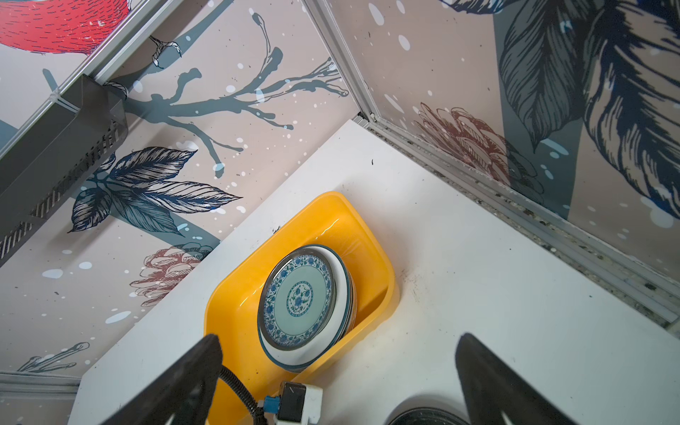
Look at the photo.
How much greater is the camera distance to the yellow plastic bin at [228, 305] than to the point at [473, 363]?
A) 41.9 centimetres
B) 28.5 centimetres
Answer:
A
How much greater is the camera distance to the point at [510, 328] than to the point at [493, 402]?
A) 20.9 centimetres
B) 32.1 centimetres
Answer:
A
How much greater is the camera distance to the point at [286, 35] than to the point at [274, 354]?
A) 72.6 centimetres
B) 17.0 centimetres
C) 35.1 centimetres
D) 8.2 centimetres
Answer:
B
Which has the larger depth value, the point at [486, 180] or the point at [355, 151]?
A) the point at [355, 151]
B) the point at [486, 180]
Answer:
A
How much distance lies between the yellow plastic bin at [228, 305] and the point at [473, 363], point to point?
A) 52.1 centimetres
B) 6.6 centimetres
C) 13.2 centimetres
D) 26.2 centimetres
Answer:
A
